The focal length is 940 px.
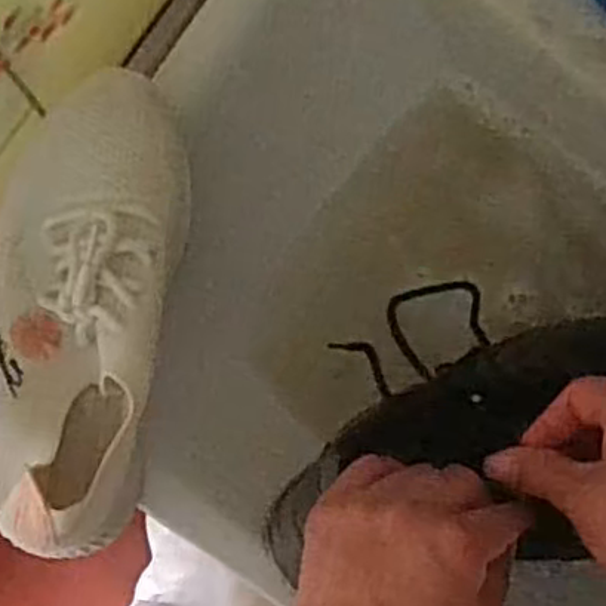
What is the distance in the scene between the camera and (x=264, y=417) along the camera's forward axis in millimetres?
633

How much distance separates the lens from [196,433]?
0.62 m

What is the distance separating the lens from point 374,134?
25.09 inches

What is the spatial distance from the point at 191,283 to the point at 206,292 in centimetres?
1.1

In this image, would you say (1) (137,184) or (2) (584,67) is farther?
(2) (584,67)

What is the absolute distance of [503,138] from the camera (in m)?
0.64

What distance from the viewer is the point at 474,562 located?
1.225ft

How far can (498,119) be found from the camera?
25.22 inches

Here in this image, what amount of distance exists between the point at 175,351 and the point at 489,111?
261 millimetres

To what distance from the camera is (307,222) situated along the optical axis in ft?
2.09

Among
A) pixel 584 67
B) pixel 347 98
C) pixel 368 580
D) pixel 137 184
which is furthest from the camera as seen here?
pixel 347 98

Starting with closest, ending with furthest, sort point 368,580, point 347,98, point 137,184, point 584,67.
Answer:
1. point 368,580
2. point 137,184
3. point 584,67
4. point 347,98

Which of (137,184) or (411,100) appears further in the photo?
(411,100)

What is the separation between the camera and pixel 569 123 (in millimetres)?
637

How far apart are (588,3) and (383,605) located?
1.193 ft

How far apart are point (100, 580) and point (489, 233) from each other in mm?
921

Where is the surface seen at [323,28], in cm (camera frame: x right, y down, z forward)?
(1.4, -16.1, 59.7)

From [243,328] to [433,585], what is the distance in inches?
11.79

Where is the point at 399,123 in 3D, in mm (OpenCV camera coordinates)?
(64, -115, 639)

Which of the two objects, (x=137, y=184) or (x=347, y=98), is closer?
(x=137, y=184)

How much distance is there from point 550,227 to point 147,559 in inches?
34.90

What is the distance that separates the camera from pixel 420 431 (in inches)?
18.40

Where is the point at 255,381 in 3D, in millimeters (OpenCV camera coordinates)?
(-32, 54, 634)
